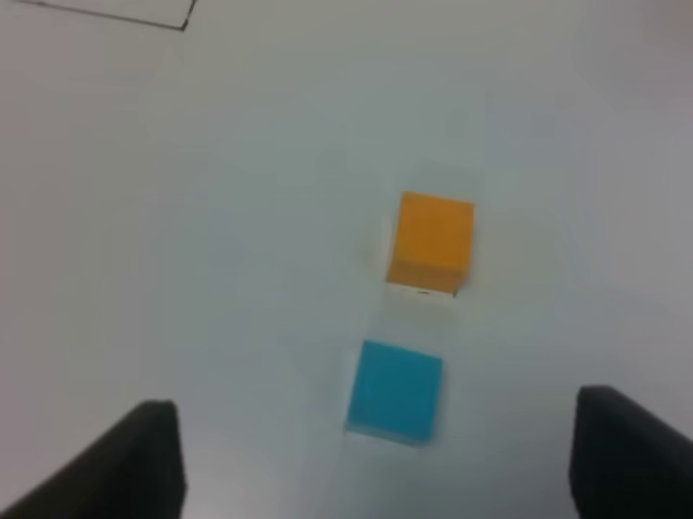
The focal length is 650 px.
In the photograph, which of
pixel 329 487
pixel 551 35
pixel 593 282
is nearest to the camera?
pixel 329 487

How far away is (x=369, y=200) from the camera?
391mm

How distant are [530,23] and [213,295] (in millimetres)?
284

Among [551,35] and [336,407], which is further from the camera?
[551,35]

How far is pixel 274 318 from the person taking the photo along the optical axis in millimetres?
360

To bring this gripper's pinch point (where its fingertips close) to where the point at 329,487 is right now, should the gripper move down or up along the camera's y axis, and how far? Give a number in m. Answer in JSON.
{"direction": "down", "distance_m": 0.082}

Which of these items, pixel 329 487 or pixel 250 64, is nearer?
pixel 329 487

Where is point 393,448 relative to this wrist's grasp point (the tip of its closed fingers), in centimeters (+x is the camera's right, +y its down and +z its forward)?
(2.1, 6.5, 22.0)

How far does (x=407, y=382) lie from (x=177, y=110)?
0.720ft

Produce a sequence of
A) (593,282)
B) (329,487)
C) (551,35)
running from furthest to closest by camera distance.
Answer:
(551,35), (593,282), (329,487)

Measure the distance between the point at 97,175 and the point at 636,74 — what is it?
13.84 inches

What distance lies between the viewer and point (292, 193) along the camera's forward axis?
0.388 m

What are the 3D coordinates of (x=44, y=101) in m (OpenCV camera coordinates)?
(-0.181, -0.098, 0.398)

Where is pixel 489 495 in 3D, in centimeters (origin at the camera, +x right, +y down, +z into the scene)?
(2.1, 3.4, 9.5)

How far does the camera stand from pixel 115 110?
0.400 m

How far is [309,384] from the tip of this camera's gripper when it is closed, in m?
0.232

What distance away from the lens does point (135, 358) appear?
346mm

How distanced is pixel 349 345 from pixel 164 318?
0.102 meters

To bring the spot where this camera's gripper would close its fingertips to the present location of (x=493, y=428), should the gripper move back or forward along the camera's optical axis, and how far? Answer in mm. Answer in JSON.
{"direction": "back", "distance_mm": 21}

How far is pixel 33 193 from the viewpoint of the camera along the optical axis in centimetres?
37.5

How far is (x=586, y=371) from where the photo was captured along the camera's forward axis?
36.2 centimetres

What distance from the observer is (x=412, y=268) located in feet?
1.140

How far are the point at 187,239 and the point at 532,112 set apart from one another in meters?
0.232

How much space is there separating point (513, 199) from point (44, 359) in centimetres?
27.9

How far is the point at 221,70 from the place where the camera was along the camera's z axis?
0.416 m

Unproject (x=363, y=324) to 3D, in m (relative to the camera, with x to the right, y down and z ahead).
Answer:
(0.011, 0.034, 0.363)
